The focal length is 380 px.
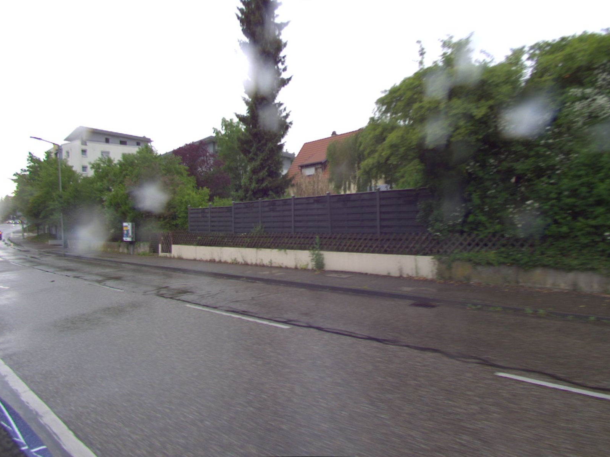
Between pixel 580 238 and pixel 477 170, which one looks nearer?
pixel 580 238

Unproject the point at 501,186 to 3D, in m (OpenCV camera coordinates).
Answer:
(4.52, -0.95, 8.71)

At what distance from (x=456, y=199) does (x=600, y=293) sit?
389 centimetres

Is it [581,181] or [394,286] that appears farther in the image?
[394,286]

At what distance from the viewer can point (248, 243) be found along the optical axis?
1477 centimetres

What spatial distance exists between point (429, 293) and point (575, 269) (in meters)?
3.10

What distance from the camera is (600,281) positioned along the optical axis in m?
7.41

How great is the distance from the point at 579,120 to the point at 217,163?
31790mm

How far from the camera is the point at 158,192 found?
2246 cm

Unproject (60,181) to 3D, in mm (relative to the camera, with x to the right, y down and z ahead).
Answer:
(-24386, -4516, 38228)

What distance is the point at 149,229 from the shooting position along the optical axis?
69.4 feet

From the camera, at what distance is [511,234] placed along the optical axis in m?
8.39

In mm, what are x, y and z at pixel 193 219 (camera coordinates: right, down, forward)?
(-5599, -432, 19139)

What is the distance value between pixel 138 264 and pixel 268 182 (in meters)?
7.05

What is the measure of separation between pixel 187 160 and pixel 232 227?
783 inches

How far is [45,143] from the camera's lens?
101 ft

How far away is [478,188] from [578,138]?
228 cm

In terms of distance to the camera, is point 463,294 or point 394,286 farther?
point 394,286

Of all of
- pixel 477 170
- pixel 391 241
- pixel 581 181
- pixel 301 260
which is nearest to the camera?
pixel 581 181

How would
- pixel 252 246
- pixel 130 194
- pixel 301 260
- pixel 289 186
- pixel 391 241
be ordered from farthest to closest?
pixel 130 194, pixel 289 186, pixel 252 246, pixel 301 260, pixel 391 241

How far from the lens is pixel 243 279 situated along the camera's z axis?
11770 mm

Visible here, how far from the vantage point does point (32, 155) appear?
47.8 metres

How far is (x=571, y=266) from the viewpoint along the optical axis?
7.73 metres
